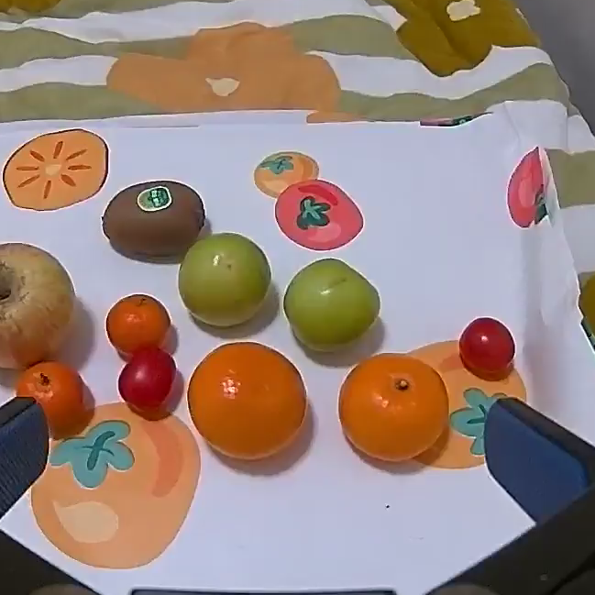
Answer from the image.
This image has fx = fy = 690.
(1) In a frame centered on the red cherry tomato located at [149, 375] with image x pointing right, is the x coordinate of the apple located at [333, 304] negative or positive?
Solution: positive
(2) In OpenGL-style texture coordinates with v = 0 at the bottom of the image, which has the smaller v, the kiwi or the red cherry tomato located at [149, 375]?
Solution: the red cherry tomato
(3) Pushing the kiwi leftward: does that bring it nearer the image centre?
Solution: no
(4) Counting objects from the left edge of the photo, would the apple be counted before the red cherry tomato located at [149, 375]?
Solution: no
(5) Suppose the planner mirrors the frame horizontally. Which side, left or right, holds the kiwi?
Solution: right
